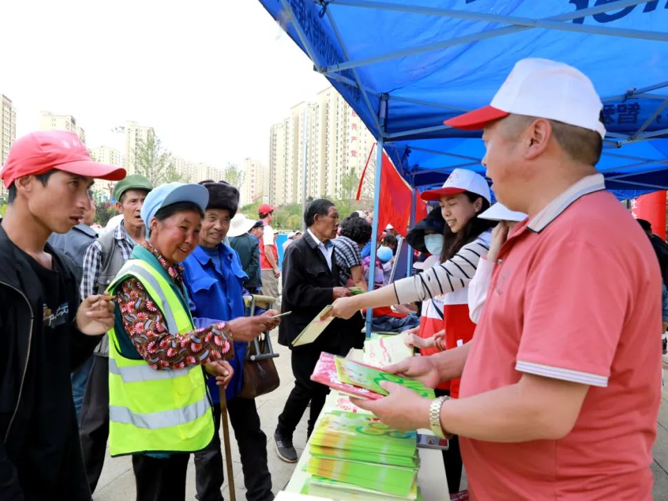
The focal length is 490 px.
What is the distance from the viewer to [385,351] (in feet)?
9.41

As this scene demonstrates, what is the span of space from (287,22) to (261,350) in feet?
5.64

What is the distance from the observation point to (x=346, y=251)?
3.96 metres

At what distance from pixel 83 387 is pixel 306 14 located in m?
2.78

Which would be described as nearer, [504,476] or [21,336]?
[504,476]

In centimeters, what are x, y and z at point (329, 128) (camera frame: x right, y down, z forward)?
(-66, -1692, 6744)

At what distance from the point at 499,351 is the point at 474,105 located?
356 cm

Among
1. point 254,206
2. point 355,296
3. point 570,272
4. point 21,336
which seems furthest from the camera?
point 254,206

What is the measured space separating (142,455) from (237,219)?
3.27 m

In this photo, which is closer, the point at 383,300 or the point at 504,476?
the point at 504,476

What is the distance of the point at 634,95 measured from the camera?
3.82m

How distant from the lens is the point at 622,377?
3.27 feet

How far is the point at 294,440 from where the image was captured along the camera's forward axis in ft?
13.0

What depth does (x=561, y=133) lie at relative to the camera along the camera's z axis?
1046 mm

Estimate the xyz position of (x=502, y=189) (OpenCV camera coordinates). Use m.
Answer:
(0.39, -0.14, 1.15)

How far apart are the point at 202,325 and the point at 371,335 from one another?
2.29 meters

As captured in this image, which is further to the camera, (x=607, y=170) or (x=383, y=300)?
(x=607, y=170)

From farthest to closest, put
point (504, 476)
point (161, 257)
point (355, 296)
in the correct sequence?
point (355, 296) > point (161, 257) > point (504, 476)

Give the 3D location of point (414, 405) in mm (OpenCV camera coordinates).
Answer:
(186, 359, 1133)

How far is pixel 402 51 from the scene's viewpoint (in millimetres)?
2839

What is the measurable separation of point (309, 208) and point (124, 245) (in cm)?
145

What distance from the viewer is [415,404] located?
1.13 metres

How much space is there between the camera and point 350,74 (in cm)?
342
